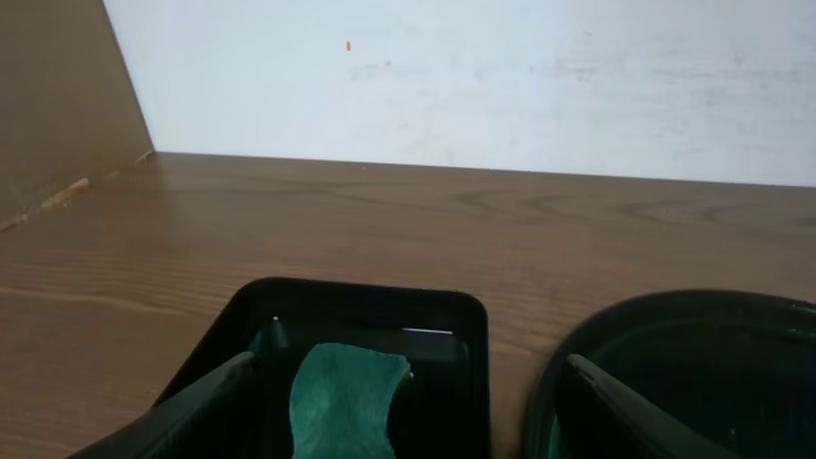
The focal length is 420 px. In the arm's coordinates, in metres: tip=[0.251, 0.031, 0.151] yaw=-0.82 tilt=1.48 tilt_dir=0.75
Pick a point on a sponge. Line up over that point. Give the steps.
Sponge: pixel (346, 388)
Spot straight below the gripper: below the image
Gap right in the image ≈ -0.038 m
Gap up in the image ≈ 0.098 m
Image right, in the arm's axes = (cos(yaw), sin(yaw)) = (cos(-0.82), sin(-0.82)) = (0.682, -0.731)
Image up, in the arm's axes = (-sin(yaw), cos(yaw)) = (0.731, 0.682)
Move = gap right × image right + gap up × image up = -0.038 × (0.682, -0.731) + 0.098 × (0.731, 0.682) = (0.046, 0.095) m
Goal = tip + move = (0.251, 0.031) + (0.046, 0.095) = (0.297, 0.126) m
Length of the move = √(0.046² + 0.095²) = 0.106 m
Lined up before moving (within 0.02 m)? 0.106 ≥ 0.02, so no
